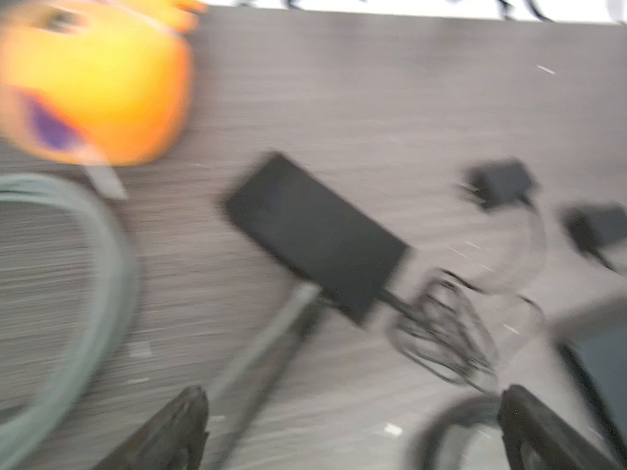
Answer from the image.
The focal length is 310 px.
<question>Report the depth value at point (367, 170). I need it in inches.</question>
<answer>Seen from the camera, point (367, 170) lies at a depth of 11.5 in.</answer>
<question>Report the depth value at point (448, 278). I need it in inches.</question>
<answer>Seen from the camera, point (448, 278) lies at a depth of 9.8 in.</answer>
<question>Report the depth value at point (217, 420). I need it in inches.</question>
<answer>Seen from the camera, point (217, 420) lies at a depth of 8.0 in.</answer>
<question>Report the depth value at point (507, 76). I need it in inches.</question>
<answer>Seen from the camera, point (507, 76) lies at a depth of 14.6 in.</answer>
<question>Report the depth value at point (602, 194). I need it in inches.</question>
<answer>Seen from the camera, point (602, 194) lies at a depth of 11.6 in.</answer>
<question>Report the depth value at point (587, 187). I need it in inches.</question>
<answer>Seen from the camera, point (587, 187) lies at a depth of 11.7 in.</answer>
